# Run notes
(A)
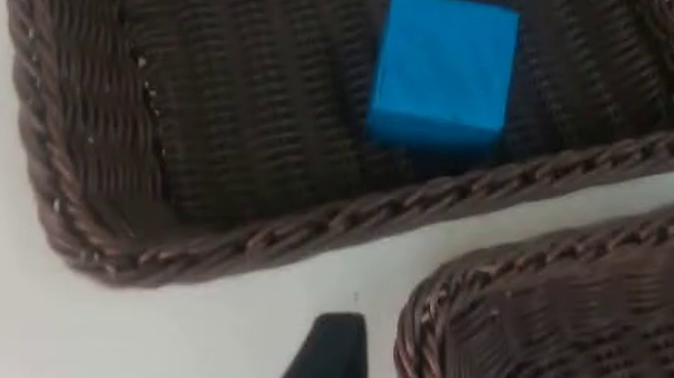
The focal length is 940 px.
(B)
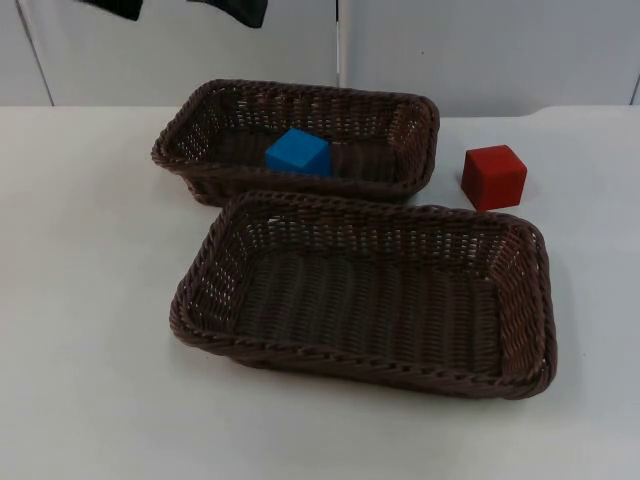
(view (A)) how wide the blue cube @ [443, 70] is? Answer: 4.9 cm
